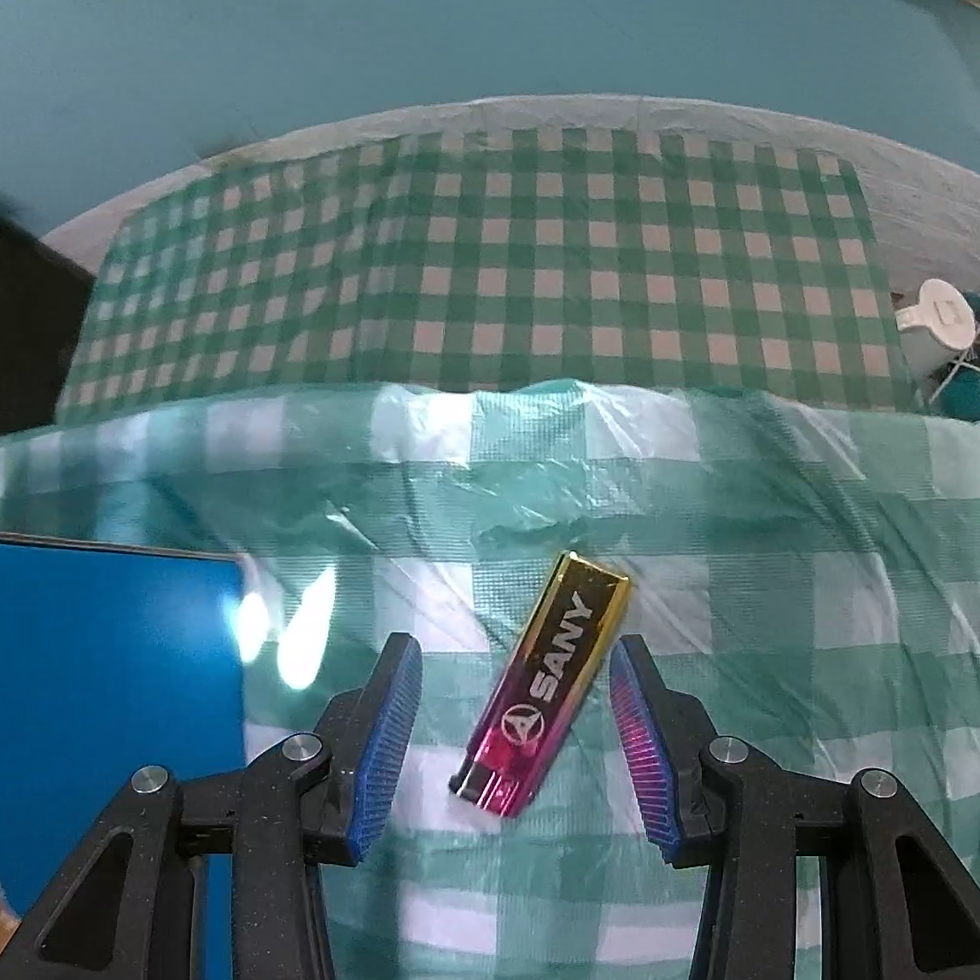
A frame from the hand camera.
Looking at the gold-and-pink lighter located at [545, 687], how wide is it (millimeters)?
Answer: Something like 22 mm.
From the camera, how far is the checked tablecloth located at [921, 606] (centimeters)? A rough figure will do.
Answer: Estimated at 13 cm.
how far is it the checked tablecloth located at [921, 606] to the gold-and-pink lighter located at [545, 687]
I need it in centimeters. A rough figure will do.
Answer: The distance is about 12 cm.
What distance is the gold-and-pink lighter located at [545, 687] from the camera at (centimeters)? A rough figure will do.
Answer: Close to 14 cm.
